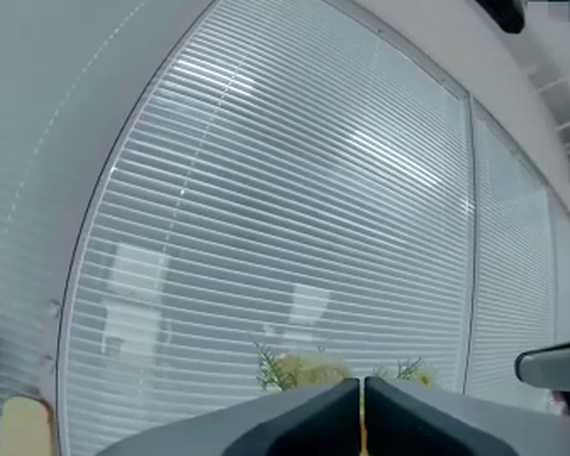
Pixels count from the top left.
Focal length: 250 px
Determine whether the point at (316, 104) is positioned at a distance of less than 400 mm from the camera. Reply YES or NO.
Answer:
NO.
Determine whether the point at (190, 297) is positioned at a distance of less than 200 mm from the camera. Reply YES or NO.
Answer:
NO.
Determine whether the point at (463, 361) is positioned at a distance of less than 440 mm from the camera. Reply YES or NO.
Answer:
NO.
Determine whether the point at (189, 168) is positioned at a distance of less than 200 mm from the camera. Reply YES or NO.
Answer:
NO.
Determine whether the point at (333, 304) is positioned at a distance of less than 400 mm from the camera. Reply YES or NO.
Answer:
NO.
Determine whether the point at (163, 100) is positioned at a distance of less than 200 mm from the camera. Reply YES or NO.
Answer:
NO.
